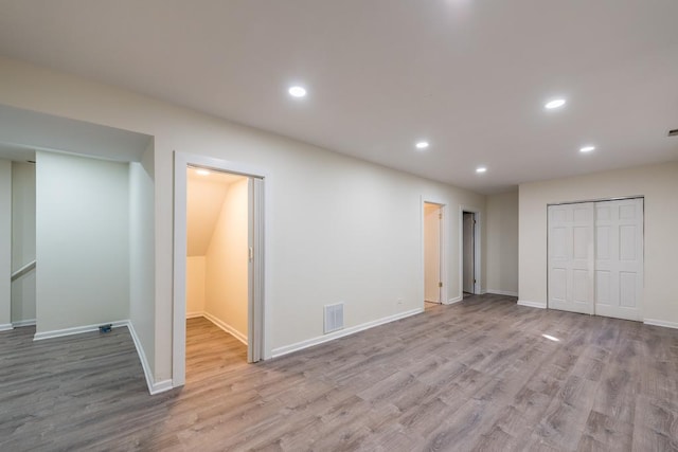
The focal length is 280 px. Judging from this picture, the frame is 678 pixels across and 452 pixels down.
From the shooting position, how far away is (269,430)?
198 cm

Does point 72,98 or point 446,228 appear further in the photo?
point 446,228

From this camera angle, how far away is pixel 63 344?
360 cm

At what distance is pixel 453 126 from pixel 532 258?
13.9 feet

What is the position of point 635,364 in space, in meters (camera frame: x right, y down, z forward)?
(3.19, 1.49, 3.04)

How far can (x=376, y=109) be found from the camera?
2.63 meters

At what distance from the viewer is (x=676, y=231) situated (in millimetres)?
4281

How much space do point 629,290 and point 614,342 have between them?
1.67 meters

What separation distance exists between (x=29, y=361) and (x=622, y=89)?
6237 mm

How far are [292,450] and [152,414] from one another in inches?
46.4

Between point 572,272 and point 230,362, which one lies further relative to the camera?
point 572,272

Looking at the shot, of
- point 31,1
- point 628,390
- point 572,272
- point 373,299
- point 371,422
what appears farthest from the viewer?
point 572,272

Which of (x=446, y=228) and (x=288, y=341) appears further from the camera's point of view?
(x=446, y=228)

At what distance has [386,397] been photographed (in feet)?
7.86

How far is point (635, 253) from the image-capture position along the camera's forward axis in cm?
466

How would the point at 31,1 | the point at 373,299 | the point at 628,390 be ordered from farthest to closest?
the point at 373,299, the point at 628,390, the point at 31,1

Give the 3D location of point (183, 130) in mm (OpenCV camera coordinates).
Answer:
(-1428, -877, 2594)

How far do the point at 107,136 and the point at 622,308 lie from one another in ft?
24.8

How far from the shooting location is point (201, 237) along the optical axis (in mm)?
4777

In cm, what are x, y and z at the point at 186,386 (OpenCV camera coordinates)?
(-136, 145, 253)

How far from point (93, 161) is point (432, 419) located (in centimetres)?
547

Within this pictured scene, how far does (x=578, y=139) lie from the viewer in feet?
11.0

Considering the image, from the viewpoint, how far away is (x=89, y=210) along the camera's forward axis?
13.9 ft
